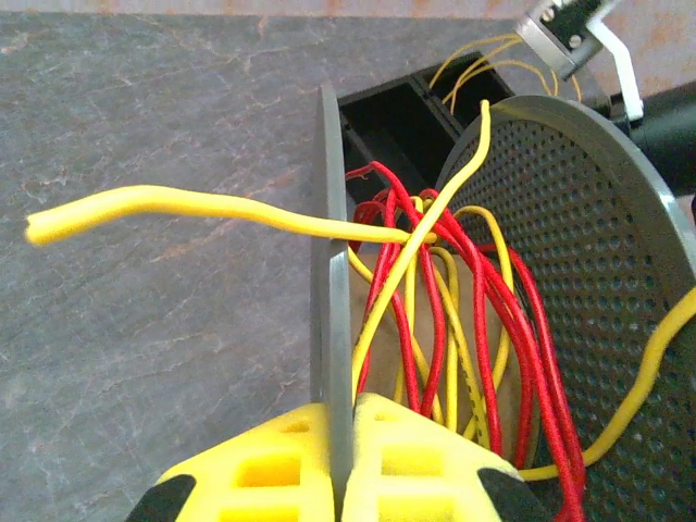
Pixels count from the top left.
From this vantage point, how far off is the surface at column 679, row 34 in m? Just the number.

0.660

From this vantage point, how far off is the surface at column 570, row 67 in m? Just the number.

0.218

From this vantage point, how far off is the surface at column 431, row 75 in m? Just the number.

0.493

